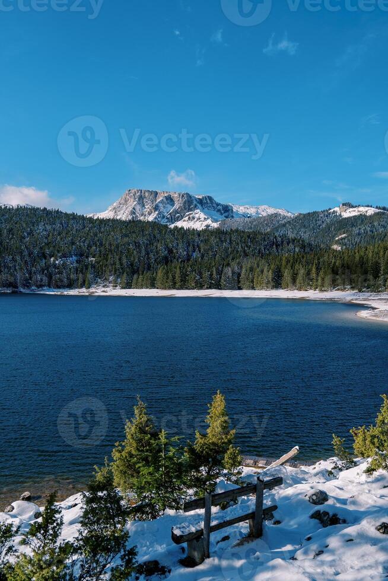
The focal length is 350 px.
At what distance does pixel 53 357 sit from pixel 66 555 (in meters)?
49.5

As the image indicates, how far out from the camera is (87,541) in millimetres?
8602

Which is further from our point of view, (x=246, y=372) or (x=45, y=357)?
(x=45, y=357)

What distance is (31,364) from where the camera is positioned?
161 feet

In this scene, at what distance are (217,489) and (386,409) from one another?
28.8 ft

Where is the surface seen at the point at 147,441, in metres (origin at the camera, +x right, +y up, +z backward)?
(-2.12, -6.86, -15.85)

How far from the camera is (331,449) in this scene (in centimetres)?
2592

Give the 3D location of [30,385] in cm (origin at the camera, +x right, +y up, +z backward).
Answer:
(-1873, -1091, -4000)

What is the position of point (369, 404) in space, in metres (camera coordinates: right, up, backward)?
(16.75, -10.91, -33.34)

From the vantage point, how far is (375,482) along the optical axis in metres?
15.5

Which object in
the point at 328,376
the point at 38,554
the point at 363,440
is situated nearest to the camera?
the point at 38,554

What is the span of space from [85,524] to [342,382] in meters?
37.0

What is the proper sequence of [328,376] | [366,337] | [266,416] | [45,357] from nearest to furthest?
[266,416] → [328,376] → [45,357] → [366,337]

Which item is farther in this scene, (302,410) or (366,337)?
(366,337)

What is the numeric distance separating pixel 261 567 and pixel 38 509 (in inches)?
558

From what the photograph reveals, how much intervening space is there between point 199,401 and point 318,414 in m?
11.1

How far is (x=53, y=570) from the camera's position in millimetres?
7367

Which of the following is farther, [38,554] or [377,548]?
[377,548]

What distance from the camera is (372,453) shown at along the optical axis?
651 inches

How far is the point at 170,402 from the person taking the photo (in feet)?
112

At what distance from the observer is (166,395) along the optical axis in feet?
118

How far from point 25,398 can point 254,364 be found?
2828 centimetres

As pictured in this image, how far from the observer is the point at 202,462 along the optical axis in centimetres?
1708
